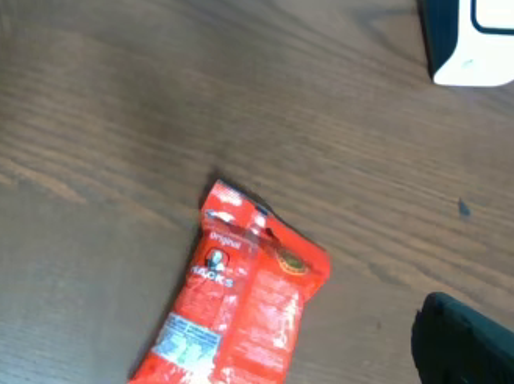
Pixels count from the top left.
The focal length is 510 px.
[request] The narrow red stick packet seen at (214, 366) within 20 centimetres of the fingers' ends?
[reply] no
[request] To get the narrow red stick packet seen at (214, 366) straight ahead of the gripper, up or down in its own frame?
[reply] down
